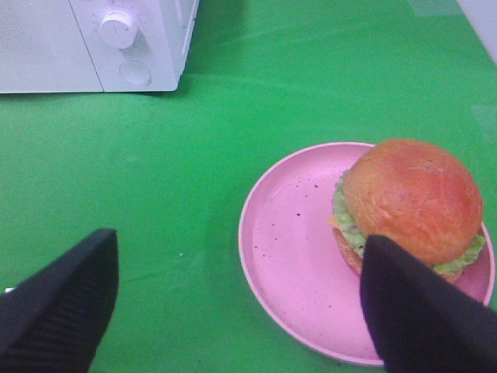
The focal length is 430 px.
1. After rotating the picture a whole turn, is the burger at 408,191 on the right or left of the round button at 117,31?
right
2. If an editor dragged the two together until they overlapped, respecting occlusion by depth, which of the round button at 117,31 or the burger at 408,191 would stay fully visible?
the burger
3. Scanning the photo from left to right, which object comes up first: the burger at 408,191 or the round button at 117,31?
the round button
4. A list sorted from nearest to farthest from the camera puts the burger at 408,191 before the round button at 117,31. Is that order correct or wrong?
correct
